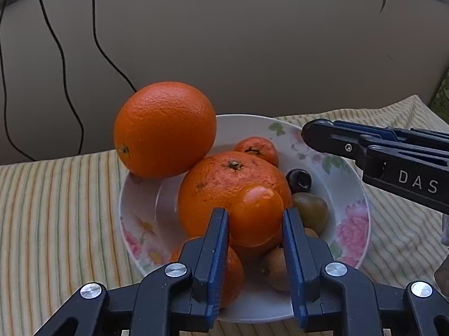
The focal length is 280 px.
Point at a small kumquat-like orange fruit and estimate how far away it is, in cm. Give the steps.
Position in the image: (257, 215)
Edge pixels: (256, 184), (256, 246)
Span in the image = 246 - 184 = 62 px
Real span ≈ 2.6 cm
Distance from the camera = focal length × real span / span in the image = 280 × 2.6 / 62 = 11.7 cm
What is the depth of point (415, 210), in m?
0.235
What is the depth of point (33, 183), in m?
0.195
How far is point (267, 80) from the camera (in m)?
0.460
